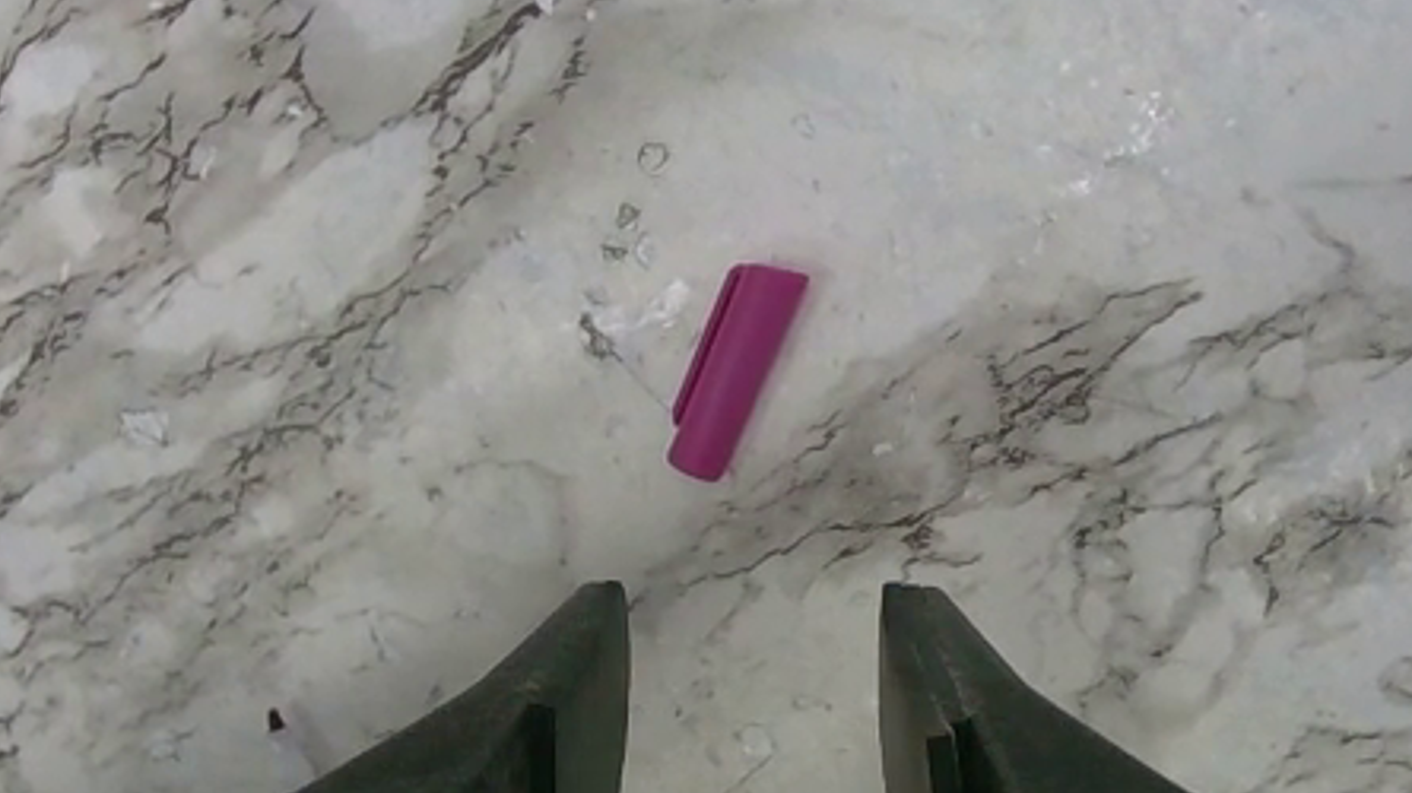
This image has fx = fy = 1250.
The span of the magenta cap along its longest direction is 4 cm.
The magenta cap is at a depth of 23 cm.
